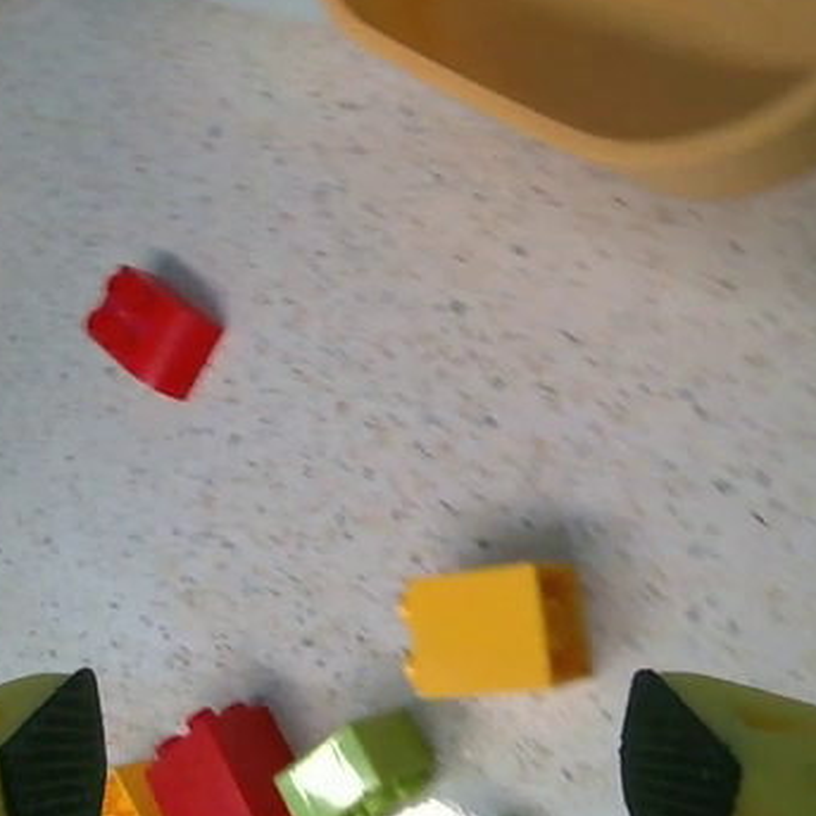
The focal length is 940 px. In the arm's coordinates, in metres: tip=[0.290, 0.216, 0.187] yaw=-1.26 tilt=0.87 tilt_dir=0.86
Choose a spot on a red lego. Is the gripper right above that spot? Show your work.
Red lego: at (227, 814)
Going straight down, the gripper lands at: (725, 653)
Offset right in the picture ≈ -0.139 m
Offset up in the picture ≈ -0.047 m
Picture right, in the arm's axes = (cos(yaw), sin(yaw)) = (cos(-1.26), sin(-1.26)) = (0.306, -0.952)
Picture up, in the arm's axes = (-sin(yaw), cos(yaw)) = (0.952, 0.306)
Move = offset right × picture right + offset up × picture up = -0.139 × (0.306, -0.952) + (-0.047) × (0.952, 0.306) = (-0.087, 0.118) m
Target = tip + move = (0.290, 0.216) + (-0.087, 0.118) = (0.203, 0.334) m
Distance to move = √((-0.087)² + 0.118²) = 0.147 m
Lined up (within 0.02 m)? 0.147 ≥ 0.02, so no
